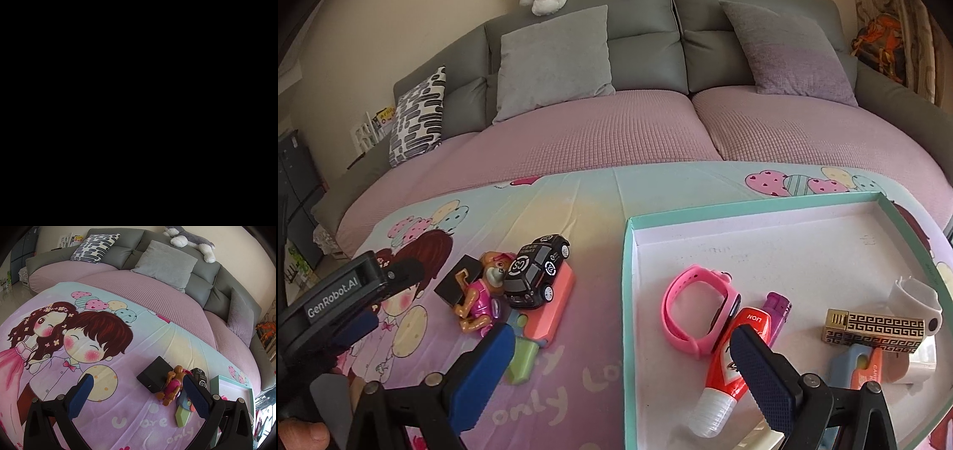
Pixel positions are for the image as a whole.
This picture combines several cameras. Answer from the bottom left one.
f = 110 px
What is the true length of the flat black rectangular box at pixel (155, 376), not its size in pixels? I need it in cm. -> 5.6 centimetres
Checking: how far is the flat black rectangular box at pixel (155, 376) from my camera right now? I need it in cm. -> 15.6 centimetres
